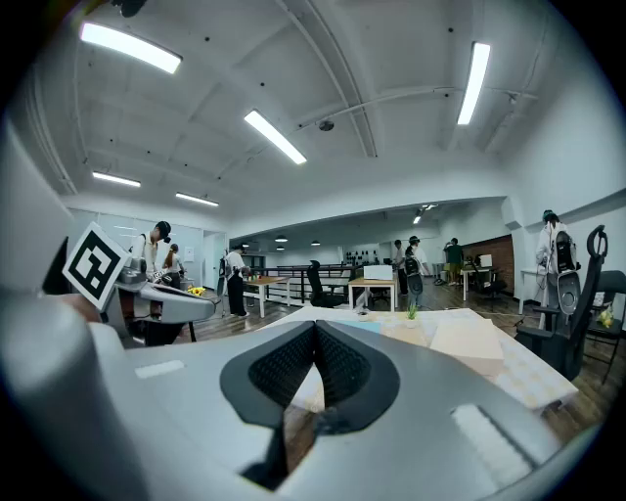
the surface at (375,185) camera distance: 280.4 centimetres
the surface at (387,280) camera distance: 229.6 centimetres
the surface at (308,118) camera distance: 205.8 centimetres
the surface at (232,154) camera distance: 287.3 centimetres
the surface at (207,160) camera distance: 290.8 centimetres
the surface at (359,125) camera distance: 206.5 centimetres
